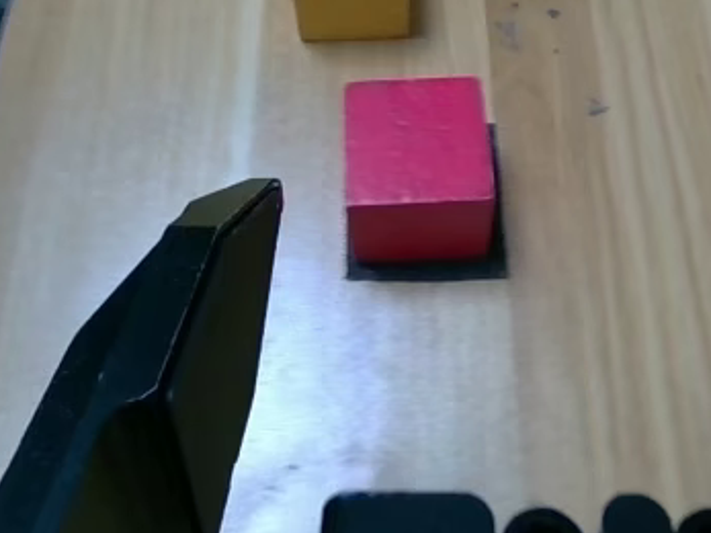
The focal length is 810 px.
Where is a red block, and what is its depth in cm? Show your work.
Location: (419, 165)
Endpoints: (414, 79), (424, 261)
Apparent size = √((424 − 414)² + (261 − 79)²) = 182 px
Actual size ≈ 5.4 cm
Distance from the camera = focal length × actual size / apparent size = 810 × 5.4 / 182 = 24.0 cm
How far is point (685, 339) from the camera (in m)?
0.233
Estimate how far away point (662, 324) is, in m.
0.236
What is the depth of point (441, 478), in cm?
21.4
